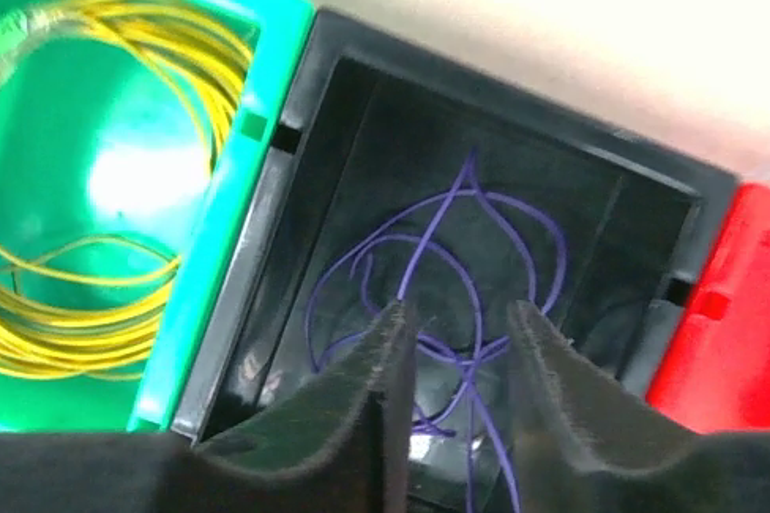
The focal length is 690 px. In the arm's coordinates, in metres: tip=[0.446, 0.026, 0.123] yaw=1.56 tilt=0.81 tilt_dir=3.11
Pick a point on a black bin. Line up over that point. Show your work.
Black bin: at (393, 111)
Going straight down, the gripper lands at: (458, 256)
Offset right in the image ≈ -0.025 m
Offset up in the image ≈ 0.054 m
Image right, in the arm's axes = (cos(yaw), sin(yaw)) = (cos(1.56), sin(1.56)) = (0.011, 1.000)
Image up, in the arm's axes = (-sin(yaw), cos(yaw)) = (-1.000, 0.011)
Move = offset right × image right + offset up × image up = -0.025 × (0.011, 1.000) + 0.054 × (-1.000, 0.011) = (-0.054, -0.024) m
New position = tip + move = (0.446, 0.026) + (-0.054, -0.024) = (0.392, 0.002) m
Length of the move = √((-0.054)² + (-0.024)²) = 0.059 m
Lined up to begin with (within 0.02 m)? 0.059 ≥ 0.02, so no
